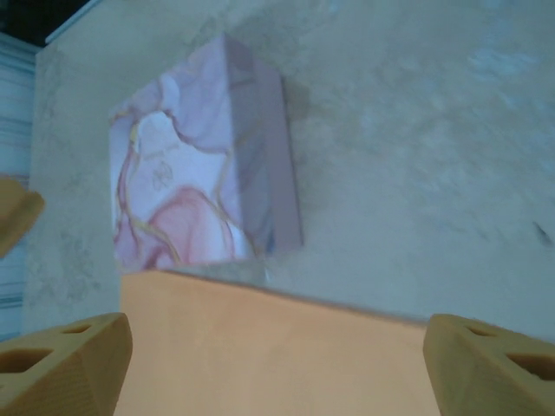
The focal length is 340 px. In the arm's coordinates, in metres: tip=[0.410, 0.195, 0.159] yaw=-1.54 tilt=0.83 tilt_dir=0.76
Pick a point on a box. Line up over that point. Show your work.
Box: at (199, 174)
Going straight down, the gripper lands at: (418, 283)
Gap right in the image ≈ -0.121 m
Gap up in the image ≈ 0.071 m
Image right, in the arm's axes = (cos(yaw), sin(yaw)) = (cos(-1.54), sin(-1.54)) = (0.031, -1.000)
Image up, in the arm's axes = (-sin(yaw), cos(yaw)) = (1.000, 0.031)
Move = gap right × image right + gap up × image up = -0.121 × (0.031, -1.000) + 0.071 × (1.000, 0.031) = (0.067, 0.123) m
Target = tip + move = (0.410, 0.195) + (0.067, 0.123) = (0.477, 0.318) m
Length of the move = √(0.067² + 0.123²) = 0.140 m
Already lined up (within 0.02 m)? 0.140 ≥ 0.02, so no
